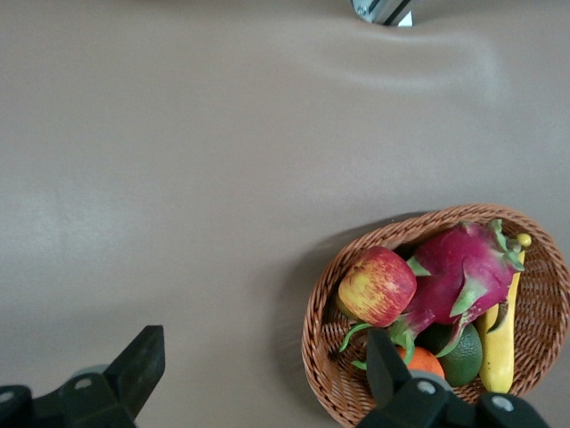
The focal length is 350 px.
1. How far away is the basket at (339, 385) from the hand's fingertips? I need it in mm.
Estimated at 272 mm.
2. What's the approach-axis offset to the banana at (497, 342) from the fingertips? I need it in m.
0.23 m.
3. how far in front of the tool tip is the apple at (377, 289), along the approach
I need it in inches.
Around 6 in forward.
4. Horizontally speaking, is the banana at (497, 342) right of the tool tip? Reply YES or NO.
YES
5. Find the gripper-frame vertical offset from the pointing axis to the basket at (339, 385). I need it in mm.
Go 149 mm down.
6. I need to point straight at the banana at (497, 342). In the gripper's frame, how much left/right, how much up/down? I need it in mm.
Shift 253 mm right and 103 mm down.
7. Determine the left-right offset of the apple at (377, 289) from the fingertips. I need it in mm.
For the apple at (377, 289): 90 mm right.
